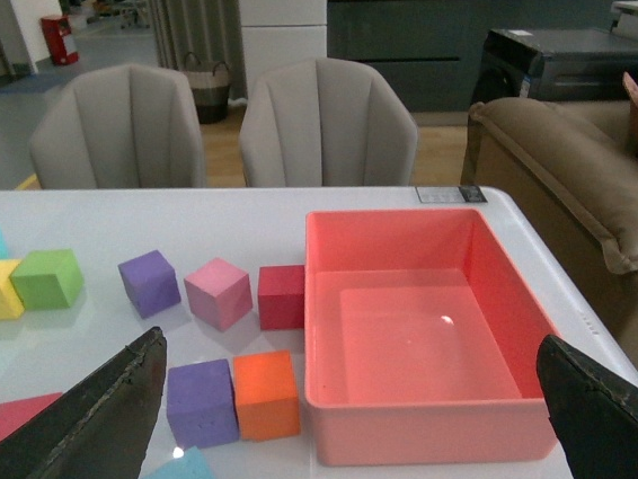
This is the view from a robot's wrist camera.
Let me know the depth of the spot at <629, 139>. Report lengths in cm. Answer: Approx. 135.4 centimeters.
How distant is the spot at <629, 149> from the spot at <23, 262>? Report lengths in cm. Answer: Approx. 155.9 centimeters.
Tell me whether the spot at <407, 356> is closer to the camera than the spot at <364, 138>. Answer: Yes.
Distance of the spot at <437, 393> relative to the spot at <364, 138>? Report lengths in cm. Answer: Approx. 83.4 centimeters.
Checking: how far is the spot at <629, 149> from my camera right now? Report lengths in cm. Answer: Approx. 134.8 centimeters.
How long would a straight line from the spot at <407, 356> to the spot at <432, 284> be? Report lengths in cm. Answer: Approx. 14.9 centimeters.
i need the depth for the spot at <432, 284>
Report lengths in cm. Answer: Approx. 65.4 centimeters.
